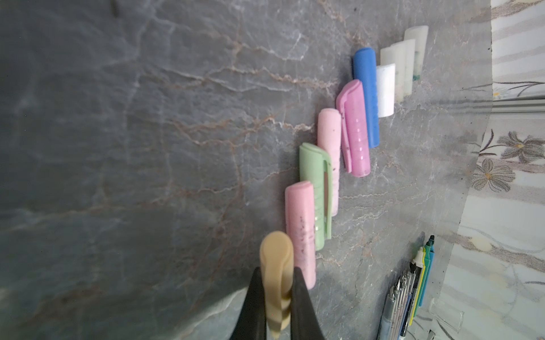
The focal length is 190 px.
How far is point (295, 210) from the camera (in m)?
0.092
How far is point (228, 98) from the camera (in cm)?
7.5
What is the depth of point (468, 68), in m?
0.306
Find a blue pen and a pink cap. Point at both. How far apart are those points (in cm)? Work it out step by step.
Blue pen: pixel (364, 57), depth ≈ 11.1 cm
Pink cap: pixel (350, 102), depth ≈ 11.1 cm
Offset across the image ≈ 2.6 cm
Depth offset = 11.1 − 11.1 = 0.0 cm
Straight-line distance = √(offset across the image² + depth offset²) = √(2.6² + 0.0²) = 2.6 cm
